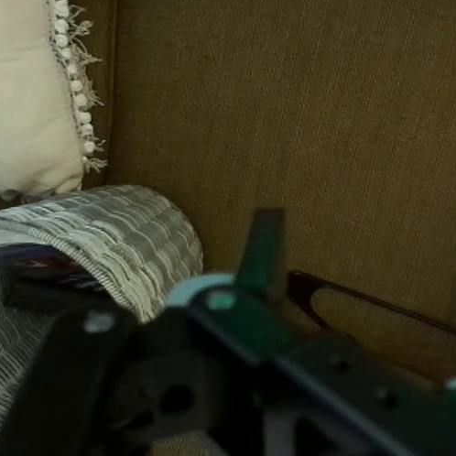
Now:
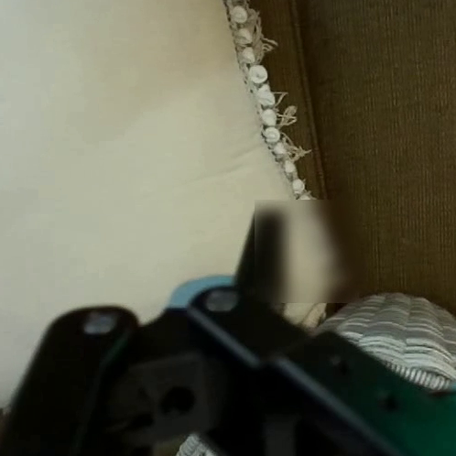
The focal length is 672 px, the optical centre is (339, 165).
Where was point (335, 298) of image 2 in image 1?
[91, 176]
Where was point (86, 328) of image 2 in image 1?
on the gripper
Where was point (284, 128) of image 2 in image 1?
[78, 37]
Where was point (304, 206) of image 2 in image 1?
[78, 102]
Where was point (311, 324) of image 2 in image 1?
[62, 193]
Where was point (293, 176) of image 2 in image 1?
[74, 76]
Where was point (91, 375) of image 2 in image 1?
on the gripper
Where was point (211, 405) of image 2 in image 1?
on the gripper
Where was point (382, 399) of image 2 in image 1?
on the gripper
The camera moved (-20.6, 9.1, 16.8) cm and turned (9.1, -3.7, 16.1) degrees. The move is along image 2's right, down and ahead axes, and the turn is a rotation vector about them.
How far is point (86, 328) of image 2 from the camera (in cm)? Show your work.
In image 1: it moves with the camera, so can't triangulate
Depth: about 10.4 cm
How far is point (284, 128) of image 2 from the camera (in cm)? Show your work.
In image 1: (78, 37)
Lens distortion: small
With the camera's turn undone = (78, 37) rotated by (-9.1, 3.7, -16.1) degrees = (119, 214)
Parallax in x = 119 - 284 = -165 px
Pixels from centre = 119 - 339 = -220 px
Depth = (focal length * move right - pixels from centre * move ahead) / parallax = (672 * (-20.6) - (-220) * 16.8) / (-165) = (-13843.2 - (-3696)) / (-165) = -10147.2 / (-165) = 61.5 cm
